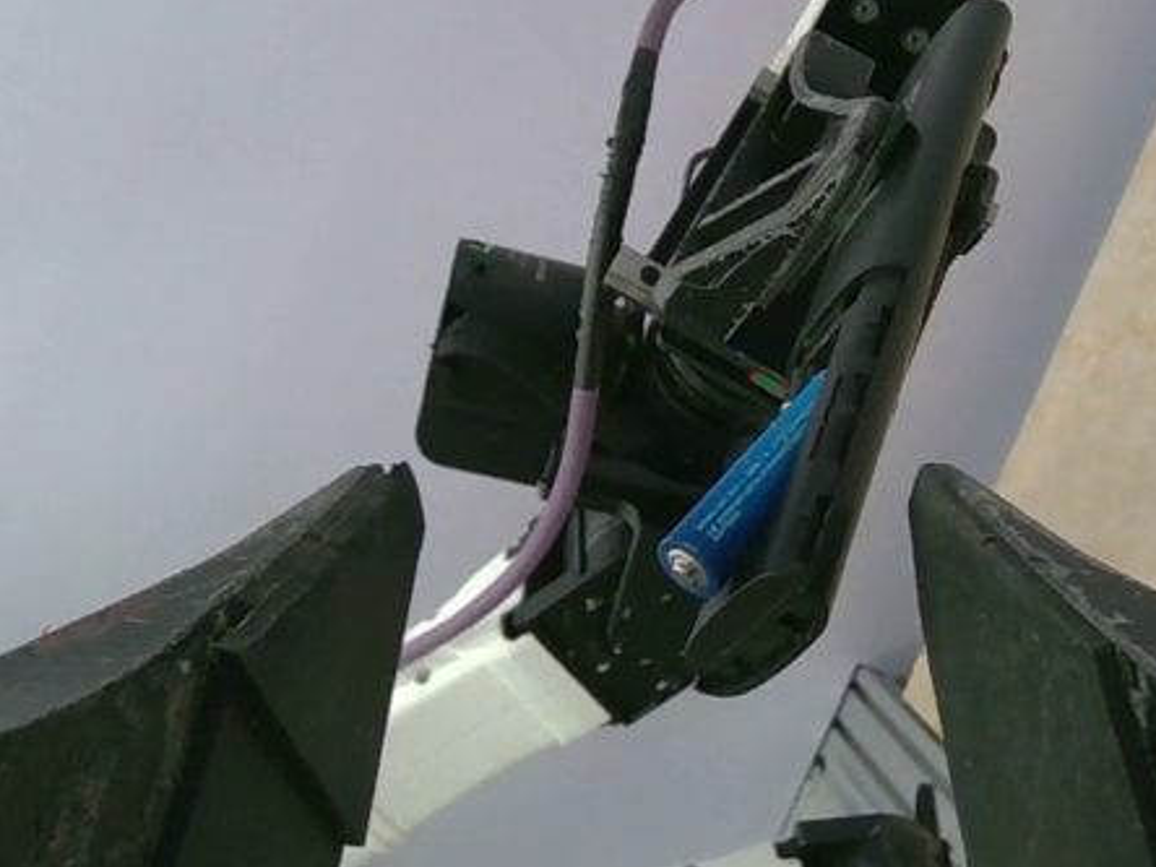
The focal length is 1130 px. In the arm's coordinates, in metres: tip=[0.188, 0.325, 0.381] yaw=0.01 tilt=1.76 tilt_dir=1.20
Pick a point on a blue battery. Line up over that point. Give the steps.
Blue battery: at (704, 545)
Where the gripper would land: (767, 538)
Error right in the image: about -0.007 m
Error up in the image: about 0.003 m
Image right, in the arm's axes = (cos(yaw), sin(yaw)) = (cos(0.01), sin(0.01)) = (1.000, 0.010)
Image up, in the arm's axes = (-sin(yaw), cos(yaw)) = (-0.010, 1.000)
Move = error right * image right + error up * image up = -0.007 * (1.000, 0.010) + 0.003 * (-0.010, 1.000) = (-0.007, 0.003) m
Goal = tip + move = (0.188, 0.325) + (-0.007, 0.003) = (0.181, 0.328) m
Distance to move = sqrt((-0.007)^2 + 0.003^2) = 0.008 m
Already lined up (within 0.02 m)? 0.008 < 0.02, so yes
